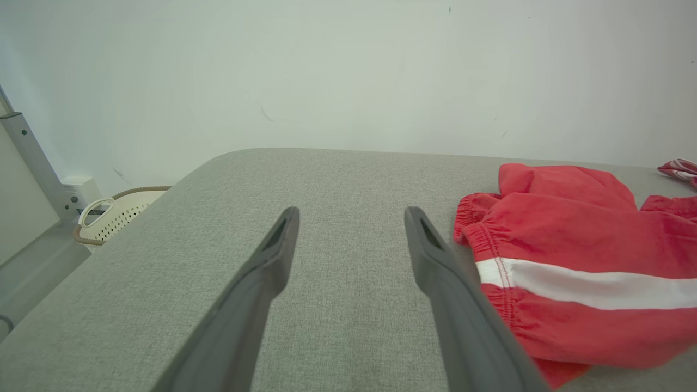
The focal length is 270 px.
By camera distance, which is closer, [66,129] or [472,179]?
[472,179]

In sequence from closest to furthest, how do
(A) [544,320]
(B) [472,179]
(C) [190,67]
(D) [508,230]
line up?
(A) [544,320]
(D) [508,230]
(B) [472,179]
(C) [190,67]

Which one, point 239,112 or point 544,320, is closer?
point 544,320

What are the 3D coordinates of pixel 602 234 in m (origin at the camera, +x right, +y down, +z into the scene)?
(0.187, 0.034, 0.184)

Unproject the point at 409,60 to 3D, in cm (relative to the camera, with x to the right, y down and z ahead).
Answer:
(12.6, -25.4, 52.4)

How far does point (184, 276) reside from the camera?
222 millimetres

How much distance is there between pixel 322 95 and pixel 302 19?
146 millimetres

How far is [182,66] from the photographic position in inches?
22.02

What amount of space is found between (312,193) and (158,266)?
0.166 m

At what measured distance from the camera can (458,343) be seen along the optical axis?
0.198 feet

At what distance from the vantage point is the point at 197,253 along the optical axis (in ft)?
0.796

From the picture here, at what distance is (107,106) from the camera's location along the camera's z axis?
61.1 centimetres

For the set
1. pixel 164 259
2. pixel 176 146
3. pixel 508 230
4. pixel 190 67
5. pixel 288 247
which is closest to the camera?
pixel 288 247

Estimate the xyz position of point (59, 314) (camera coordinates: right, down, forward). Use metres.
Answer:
(-0.227, 0.101, 0.195)

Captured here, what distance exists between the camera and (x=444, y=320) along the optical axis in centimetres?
6.8

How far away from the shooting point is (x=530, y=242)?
178 millimetres

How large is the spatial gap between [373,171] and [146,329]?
0.285m

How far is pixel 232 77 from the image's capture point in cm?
56.2

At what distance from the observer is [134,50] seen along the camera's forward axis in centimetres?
55.1

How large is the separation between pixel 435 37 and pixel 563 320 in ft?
1.676

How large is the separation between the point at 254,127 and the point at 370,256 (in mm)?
486

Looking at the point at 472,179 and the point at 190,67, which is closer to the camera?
the point at 472,179

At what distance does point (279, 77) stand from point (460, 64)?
370 mm
